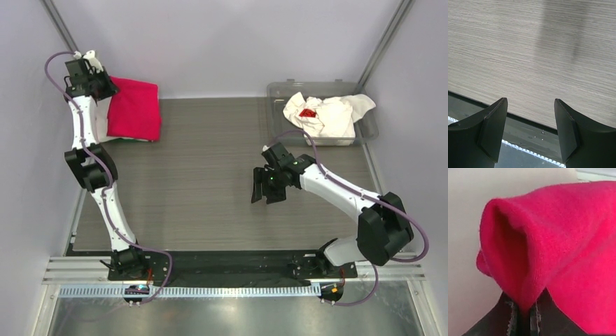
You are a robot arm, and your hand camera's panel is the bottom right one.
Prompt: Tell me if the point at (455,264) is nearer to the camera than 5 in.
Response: no

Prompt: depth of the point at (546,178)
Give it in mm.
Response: around 265 mm

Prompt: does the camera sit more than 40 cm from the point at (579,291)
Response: no

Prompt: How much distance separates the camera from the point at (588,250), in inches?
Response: around 6.5 in

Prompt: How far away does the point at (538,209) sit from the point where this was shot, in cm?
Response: around 13.3 cm

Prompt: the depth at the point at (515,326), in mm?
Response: around 89 mm

